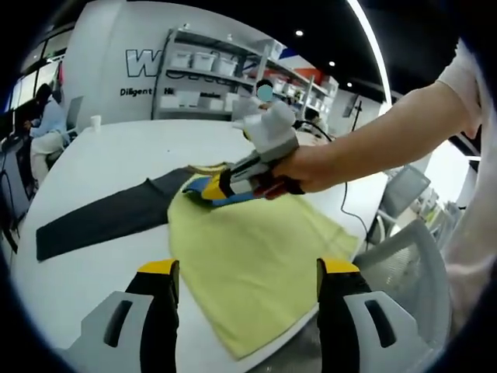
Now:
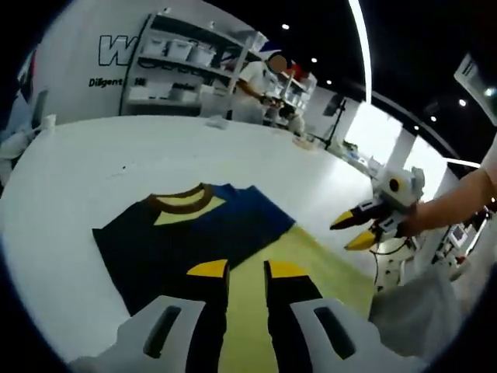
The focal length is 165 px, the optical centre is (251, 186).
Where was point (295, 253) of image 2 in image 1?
[287, 205]
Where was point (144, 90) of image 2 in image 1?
[174, 99]
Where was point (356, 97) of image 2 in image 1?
[376, 98]
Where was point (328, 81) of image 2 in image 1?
[349, 84]
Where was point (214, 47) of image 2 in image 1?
[235, 57]
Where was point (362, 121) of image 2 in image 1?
hidden
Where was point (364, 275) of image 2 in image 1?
[351, 234]
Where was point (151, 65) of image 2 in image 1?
[178, 76]
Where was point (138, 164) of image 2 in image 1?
[179, 150]
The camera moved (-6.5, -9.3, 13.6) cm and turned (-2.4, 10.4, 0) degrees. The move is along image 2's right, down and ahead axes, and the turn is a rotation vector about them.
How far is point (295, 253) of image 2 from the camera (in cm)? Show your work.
Same point in image 1: (287, 205)
Lens distortion: too large to triangulate
Estimated depth ~ 27.9 cm
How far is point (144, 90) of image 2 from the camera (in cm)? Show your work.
Same point in image 1: (174, 99)
Lens distortion: too large to triangulate
Estimated depth ~ 137.0 cm
